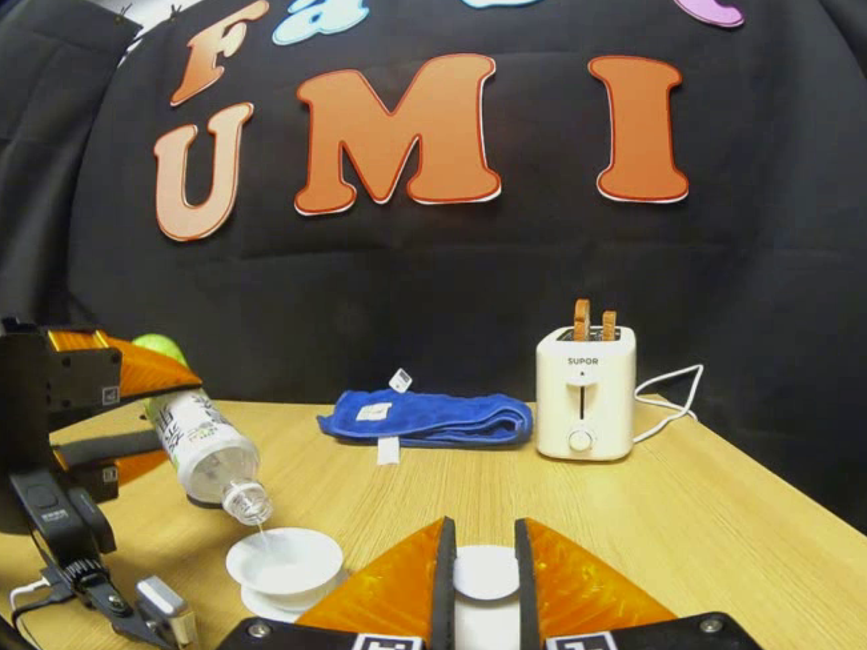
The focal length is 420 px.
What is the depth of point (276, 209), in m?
0.68
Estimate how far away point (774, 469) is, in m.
0.61
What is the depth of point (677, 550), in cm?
27.7
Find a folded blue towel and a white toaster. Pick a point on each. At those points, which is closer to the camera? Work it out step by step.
Folded blue towel: pixel (428, 418), depth ≈ 60.2 cm
White toaster: pixel (583, 390), depth ≈ 46.5 cm
Comparison: 46.5 < 60.2
Closer to the camera: white toaster
